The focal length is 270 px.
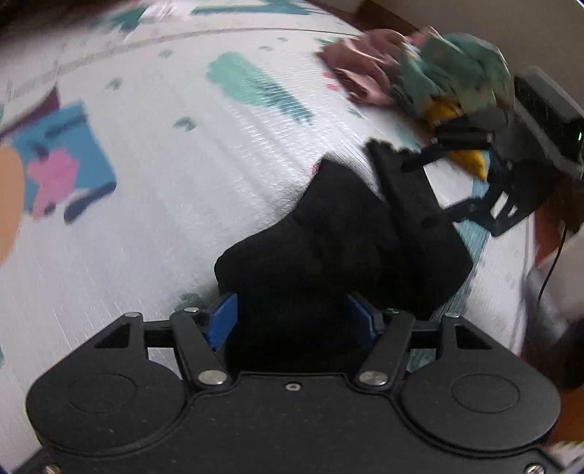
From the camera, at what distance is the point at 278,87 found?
374 mm

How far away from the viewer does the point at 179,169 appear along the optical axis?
25.4 centimetres

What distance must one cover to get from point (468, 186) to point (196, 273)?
44.3 cm

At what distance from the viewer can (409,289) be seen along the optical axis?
24.0cm

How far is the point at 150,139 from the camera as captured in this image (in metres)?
0.258

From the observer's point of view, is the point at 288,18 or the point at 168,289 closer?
the point at 168,289

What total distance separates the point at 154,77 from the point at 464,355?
0.447 metres

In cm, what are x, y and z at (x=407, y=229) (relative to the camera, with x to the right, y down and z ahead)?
(12.2, -0.5, 26.8)

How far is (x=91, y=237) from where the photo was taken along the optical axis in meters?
0.191

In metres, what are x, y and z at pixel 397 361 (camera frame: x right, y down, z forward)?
(0.029, 0.035, 0.065)

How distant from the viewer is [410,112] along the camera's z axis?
1.470 ft

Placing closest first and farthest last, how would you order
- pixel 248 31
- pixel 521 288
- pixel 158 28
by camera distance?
pixel 521 288, pixel 158 28, pixel 248 31

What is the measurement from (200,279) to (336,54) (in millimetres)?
482

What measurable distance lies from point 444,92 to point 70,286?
2.023ft

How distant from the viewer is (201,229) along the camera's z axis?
0.766 feet

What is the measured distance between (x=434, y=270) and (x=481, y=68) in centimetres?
48.6

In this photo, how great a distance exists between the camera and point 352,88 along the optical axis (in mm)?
419

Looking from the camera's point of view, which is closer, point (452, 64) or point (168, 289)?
point (168, 289)

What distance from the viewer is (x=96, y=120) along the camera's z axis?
24.5 centimetres

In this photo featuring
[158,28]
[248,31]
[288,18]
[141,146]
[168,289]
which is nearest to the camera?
[168,289]

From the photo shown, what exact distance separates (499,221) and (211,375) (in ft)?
0.876

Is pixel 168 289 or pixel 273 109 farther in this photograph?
pixel 273 109

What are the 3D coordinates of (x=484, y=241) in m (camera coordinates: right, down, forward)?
(0.290, 0.010, 0.333)
